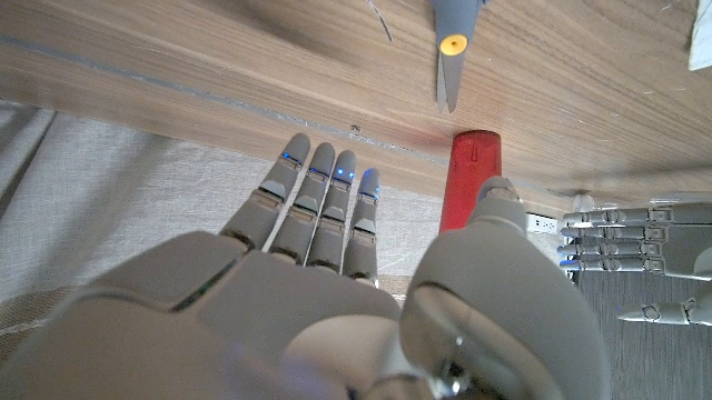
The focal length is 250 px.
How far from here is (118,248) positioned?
0.461 m

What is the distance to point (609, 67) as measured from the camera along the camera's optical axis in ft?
0.592

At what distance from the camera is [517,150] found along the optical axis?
1.114 feet

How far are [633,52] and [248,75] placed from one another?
1.013 ft

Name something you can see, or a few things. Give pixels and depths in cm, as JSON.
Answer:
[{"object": "red cup", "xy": [473, 178], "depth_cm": 29.2}]

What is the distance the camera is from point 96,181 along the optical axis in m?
0.467

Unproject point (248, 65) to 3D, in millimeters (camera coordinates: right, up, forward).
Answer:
(-105, 125, 233)

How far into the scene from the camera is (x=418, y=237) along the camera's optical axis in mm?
707

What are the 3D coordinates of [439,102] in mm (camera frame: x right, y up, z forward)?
(75, 92, 233)

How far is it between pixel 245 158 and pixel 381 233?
1.214ft

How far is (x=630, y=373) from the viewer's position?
134.1cm

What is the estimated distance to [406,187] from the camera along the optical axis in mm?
666

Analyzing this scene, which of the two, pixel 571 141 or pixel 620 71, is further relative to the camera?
pixel 571 141

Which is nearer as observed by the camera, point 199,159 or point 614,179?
point 614,179

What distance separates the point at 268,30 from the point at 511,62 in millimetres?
186

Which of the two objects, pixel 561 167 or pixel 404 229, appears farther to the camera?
pixel 404 229

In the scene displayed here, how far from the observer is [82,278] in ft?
1.453
